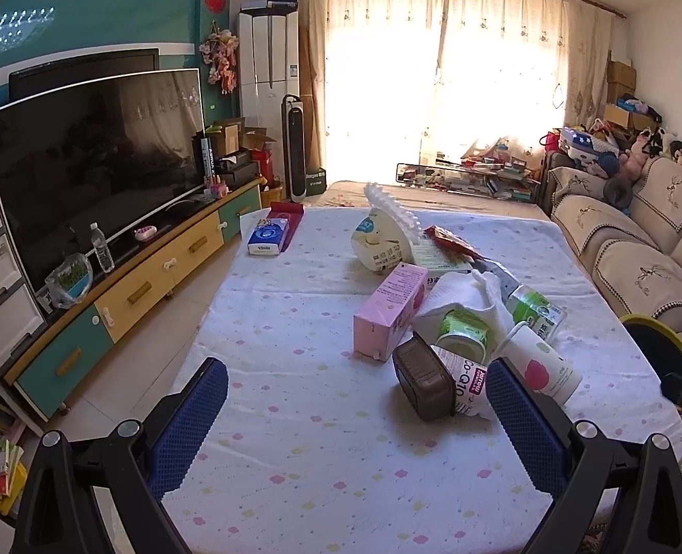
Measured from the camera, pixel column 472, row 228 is 55.9 centimeters away.
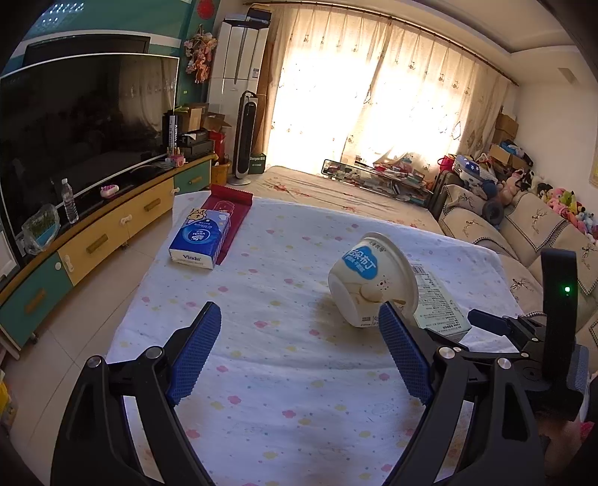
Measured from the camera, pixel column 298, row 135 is 252.8 centimeters away.
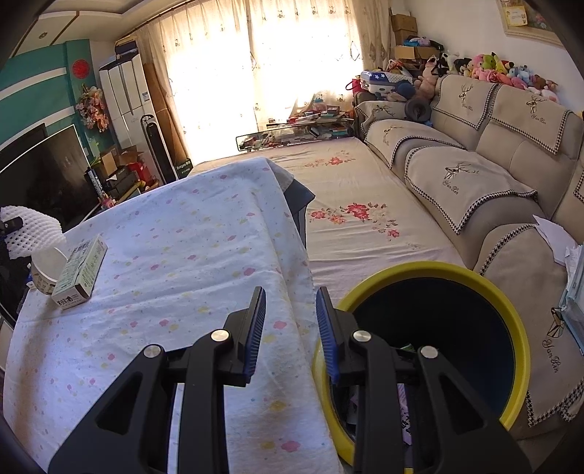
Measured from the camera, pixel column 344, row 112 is 217.4 centimeters away.
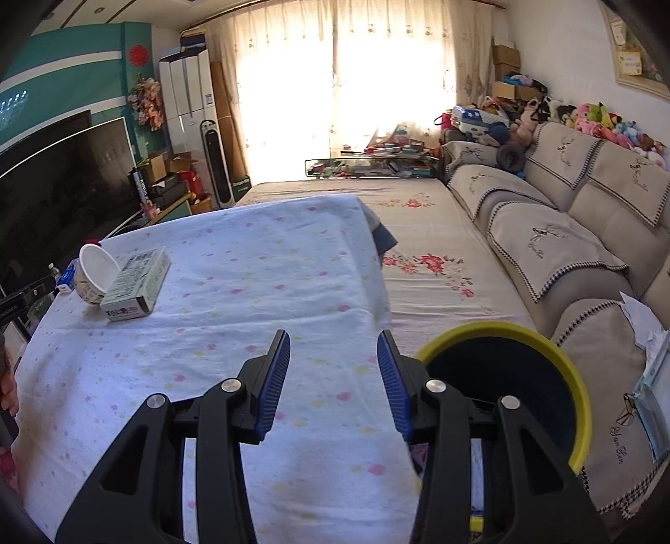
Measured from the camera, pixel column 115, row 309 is 22.9 centimeters away.
